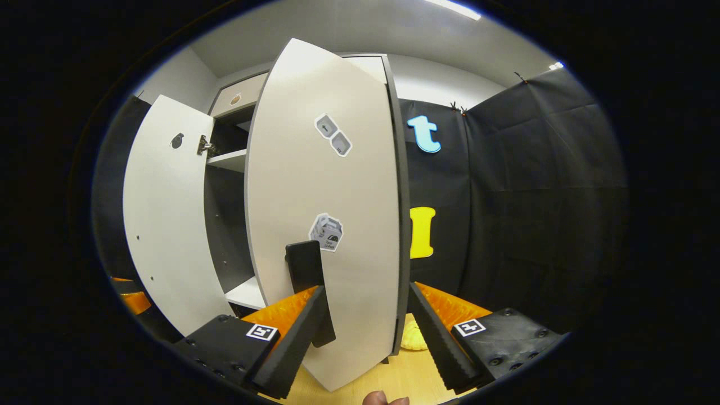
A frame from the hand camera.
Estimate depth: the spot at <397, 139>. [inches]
12.8 in

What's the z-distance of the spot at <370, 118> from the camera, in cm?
31.1 cm

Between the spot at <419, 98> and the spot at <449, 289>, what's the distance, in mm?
1544 mm

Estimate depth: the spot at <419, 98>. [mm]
1048 mm

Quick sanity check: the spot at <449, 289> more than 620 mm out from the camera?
yes

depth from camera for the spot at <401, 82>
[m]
1.063 m

